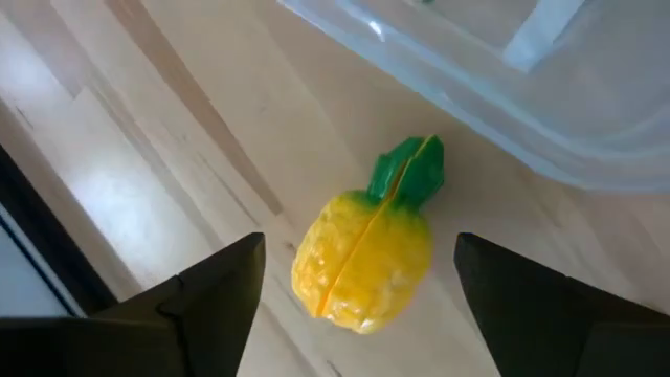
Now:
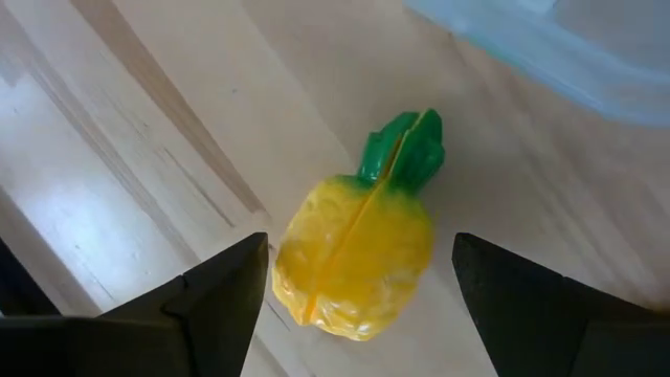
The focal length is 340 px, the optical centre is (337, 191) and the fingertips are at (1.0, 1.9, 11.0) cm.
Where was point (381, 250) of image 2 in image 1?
[384, 259]
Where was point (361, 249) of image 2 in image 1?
[367, 258]
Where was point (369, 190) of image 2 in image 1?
[375, 207]
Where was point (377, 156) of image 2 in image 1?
[385, 176]
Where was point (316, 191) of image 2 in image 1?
[330, 205]
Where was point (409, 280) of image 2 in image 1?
[408, 286]
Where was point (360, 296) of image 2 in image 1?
[364, 298]
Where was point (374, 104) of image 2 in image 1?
[386, 125]
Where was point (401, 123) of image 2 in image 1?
[407, 147]
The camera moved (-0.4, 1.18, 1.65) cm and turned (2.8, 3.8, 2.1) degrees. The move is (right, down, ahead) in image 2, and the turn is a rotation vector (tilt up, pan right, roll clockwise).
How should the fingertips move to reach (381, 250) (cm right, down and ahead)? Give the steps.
Match in image 1: (384, 259)
Lens distortion: small
With the camera's turn undone = (384, 259) rotated by (-2.8, -3.8, -2.1) degrees = (364, 275)
Parallax in y = 275 − 250 = 25 px
Pixels from centre = 275 − 191 = 84 px
Depth = (focal length × move down − pixels from centre × move ahead) / parallax = (340 × 1.18 − 84 × 1.65) / 25 = (401.2 − 138.6) / 25 = 262.6 / 25 = 10.5 cm
Right of the camera = (x − centre x) × depth / focal length = (381 − 337) × 10.5 / 340 = 1.4 cm
Down from the camera = (y − centre y) × depth / focal length = (250 − 191) × 10.5 / 340 = 1.8 cm
Offset = (right, down, depth) − fingertips = (1.4, 1.8, 10.5) − (1.0, 1.9, 11.0) = (0.4, -0.1, -0.5) cm
Between the fingers? yes
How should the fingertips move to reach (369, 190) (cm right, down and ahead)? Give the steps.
Match in image 1: (375, 207)
Lens distortion: small
With the camera's turn undone = (375, 207) rotated by (-2.8, -3.8, -2.1) degrees = (353, 223)
Parallax in y = 223 − 190 = 33 px
Pixels from centre = 223 − 191 = 32 px
Depth = (focal length × move down − pixels from centre × move ahead) / parallax = (340 × 1.18 − 32 × 1.65) / 33 = (401.2 − 52.8) / 33 = 348.4 / 33 = 10.6 cm
Right of the camera = (x − centre x) × depth / focal length = (369 − 337) × 10.6 / 340 = 1.0 cm
Down from the camera = (y − centre y) × depth / focal length = (190 − 191) × 10.6 / 340 = 0.0 cm
Offset = (right, down, depth) − fingertips = (1.0, 0.0, 10.6) − (1.0, 1.9, 11.0) = (0.0, -1.9, -0.4) cm
Between the fingers? no
